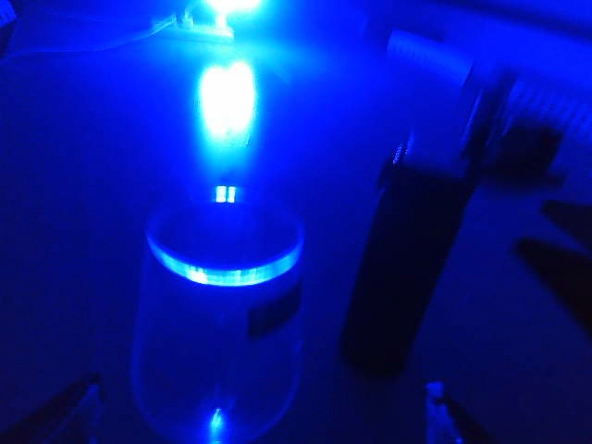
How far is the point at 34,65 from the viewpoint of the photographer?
3.477 feet

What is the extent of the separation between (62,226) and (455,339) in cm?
47.6

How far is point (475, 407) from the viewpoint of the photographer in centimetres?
36.1

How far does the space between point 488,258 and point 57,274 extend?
515 millimetres

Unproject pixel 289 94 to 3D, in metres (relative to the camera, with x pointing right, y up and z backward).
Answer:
(-0.038, 0.325, -1.065)

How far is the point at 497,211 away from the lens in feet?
2.176

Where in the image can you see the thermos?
(403, 259)

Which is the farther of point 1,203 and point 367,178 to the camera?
point 367,178

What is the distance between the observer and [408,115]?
101.6cm

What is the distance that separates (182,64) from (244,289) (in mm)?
1214

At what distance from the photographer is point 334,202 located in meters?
0.637

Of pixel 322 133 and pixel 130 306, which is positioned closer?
pixel 130 306

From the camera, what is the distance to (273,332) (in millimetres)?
156

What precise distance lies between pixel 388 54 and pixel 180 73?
2.802 feet

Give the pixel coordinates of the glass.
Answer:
[222,325]

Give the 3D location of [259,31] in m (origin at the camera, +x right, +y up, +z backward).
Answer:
(-0.172, 0.741, -1.633)

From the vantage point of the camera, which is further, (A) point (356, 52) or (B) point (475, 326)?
(A) point (356, 52)

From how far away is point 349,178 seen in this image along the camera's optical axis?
70.8 centimetres

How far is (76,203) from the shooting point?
56.7cm
